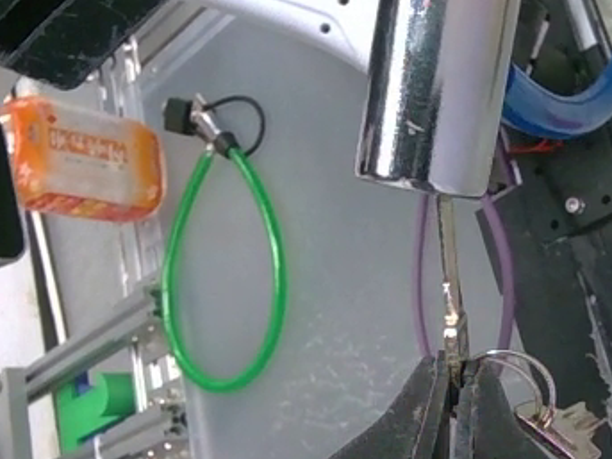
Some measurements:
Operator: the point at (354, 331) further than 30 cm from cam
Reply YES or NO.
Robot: YES
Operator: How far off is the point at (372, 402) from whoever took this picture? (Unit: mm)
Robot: 603
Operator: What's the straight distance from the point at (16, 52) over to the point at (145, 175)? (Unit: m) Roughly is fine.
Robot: 0.67
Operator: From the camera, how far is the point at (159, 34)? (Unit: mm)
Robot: 913
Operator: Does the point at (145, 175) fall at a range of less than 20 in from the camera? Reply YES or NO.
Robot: NO
